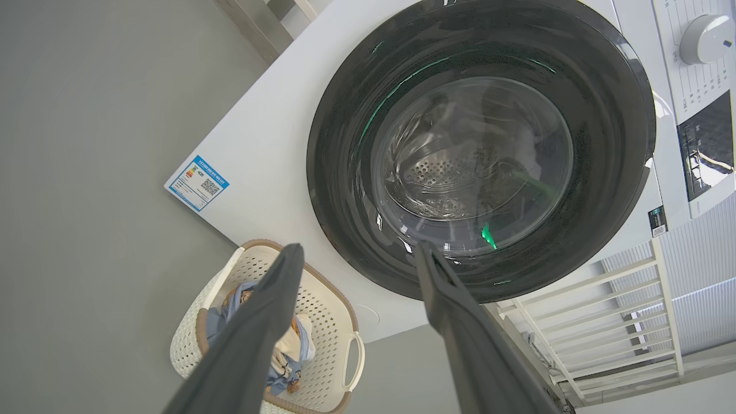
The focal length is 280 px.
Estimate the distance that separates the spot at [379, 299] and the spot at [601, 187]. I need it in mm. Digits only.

440

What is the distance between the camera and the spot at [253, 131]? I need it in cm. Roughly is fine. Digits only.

41

